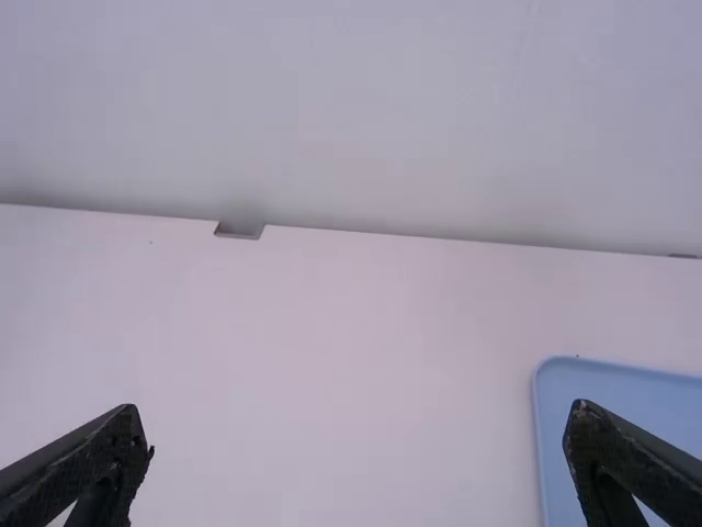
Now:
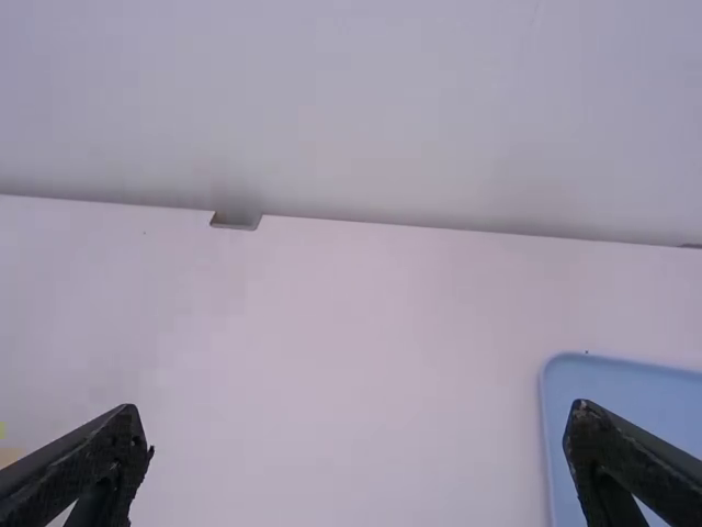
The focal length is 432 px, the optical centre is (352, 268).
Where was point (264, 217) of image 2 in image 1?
[267, 227]
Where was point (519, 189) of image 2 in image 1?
[513, 200]
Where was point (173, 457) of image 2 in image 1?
[178, 457]
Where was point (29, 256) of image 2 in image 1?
[38, 264]
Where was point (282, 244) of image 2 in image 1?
[284, 252]
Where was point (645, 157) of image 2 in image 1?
[633, 170]
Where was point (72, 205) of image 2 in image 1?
[81, 215]
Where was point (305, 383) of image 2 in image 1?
[306, 387]
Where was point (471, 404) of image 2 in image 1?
[466, 407]
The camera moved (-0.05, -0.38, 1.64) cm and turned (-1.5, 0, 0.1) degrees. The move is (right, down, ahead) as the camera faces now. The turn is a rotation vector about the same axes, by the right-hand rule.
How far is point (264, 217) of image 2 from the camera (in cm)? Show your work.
In image 1: (267, 227)
Lens distortion: small
Corrected for the turn = (267, 227) rotated by (1.5, 0, -0.1) degrees = (267, 216)
Shift in x = 267 - 264 = 3 px, too small to triangulate
Depth ≈ 56.5 cm
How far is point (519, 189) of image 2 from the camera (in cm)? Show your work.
In image 1: (513, 200)
Lens distortion: small
Corrected for the turn = (513, 200) rotated by (1.5, 0, -0.1) degrees = (514, 188)
Shift in x = 514 - 519 = -5 px, too small to triangulate
Depth ≈ 50.9 cm
